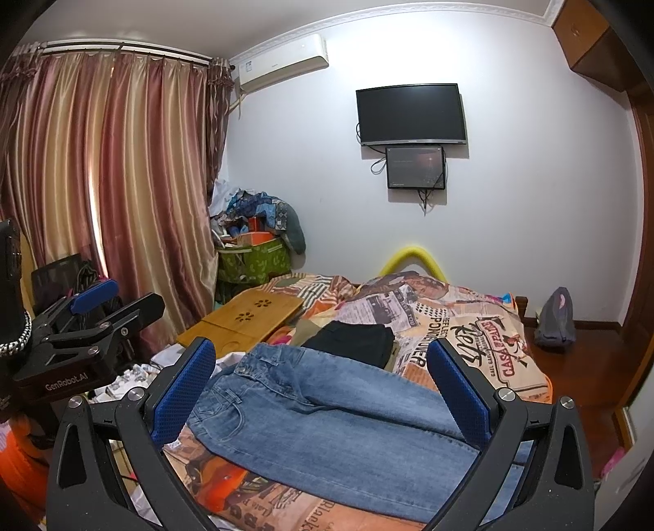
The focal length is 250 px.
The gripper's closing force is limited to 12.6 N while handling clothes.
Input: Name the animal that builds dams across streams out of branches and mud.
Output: The beaver
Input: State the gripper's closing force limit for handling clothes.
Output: 12.6 N
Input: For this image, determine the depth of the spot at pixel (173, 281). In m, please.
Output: 1.6
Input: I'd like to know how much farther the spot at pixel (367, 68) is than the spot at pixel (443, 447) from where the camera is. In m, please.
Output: 1.1
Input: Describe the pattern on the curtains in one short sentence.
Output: The curtains have vertical stripes in pinkish-red and golden-beige tones.
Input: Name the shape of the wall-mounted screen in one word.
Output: Rectangular
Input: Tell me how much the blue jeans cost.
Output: Can't tell from the photo
